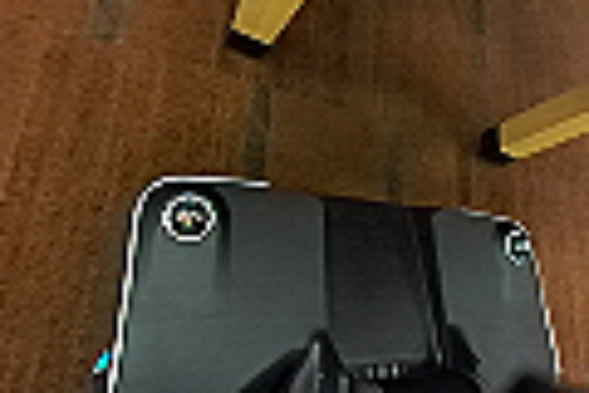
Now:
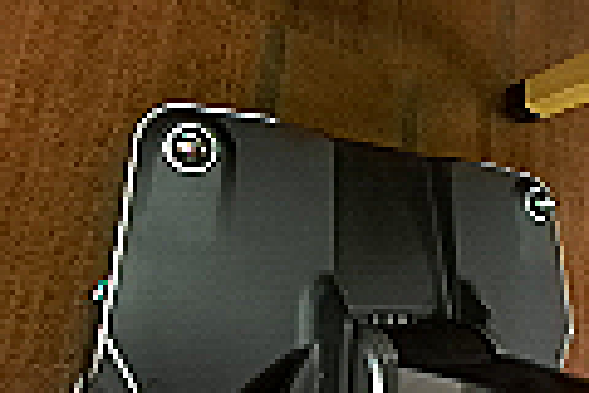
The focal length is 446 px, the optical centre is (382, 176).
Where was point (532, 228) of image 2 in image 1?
[513, 272]
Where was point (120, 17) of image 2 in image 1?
[113, 88]
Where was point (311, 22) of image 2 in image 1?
[295, 81]
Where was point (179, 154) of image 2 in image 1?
[177, 224]
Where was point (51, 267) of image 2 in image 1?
[47, 337]
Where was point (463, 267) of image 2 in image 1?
[451, 314]
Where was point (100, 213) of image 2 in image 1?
[96, 281]
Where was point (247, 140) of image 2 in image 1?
[242, 206]
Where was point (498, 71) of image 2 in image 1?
[473, 116]
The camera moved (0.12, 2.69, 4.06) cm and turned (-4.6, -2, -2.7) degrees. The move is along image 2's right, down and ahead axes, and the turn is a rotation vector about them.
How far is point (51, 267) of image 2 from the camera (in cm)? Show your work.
Same point in image 1: (47, 337)
Lens distortion: small
With the camera's turn undone = (47, 337) rotated by (4.6, 2, 2.7) degrees = (72, 280)
Shift in x = 72 − 51 = 21 px
Pixels from centre = 72 − 382 = -310 px
Depth = (focal length × move right − pixels from centre × move ahead) ÷ shift = (446 × 0.12 − (-310) × 4.06) ÷ 21 = (53.52 − (-1258.6)) ÷ 21 = 1312.12 ÷ 21 = 62.5 cm
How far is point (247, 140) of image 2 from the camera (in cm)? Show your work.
Same point in image 1: (242, 206)
Lens distortion: small
With the camera's turn undone = (242, 206) rotated by (4.6, 2, 2.7) degrees = (259, 164)
Shift in y = 164 − 140 = 24 px
Pixels from centre = 164 − 176 = -12 px
Depth = (focal length × move down − pixels from centre × move ahead) ÷ shift = (446 × 2.69 − (-12) × 4.06) ÷ 24 = (1199.74 − (-48.72)) ÷ 24 = 1248.46 ÷ 24 = 52.0 cm
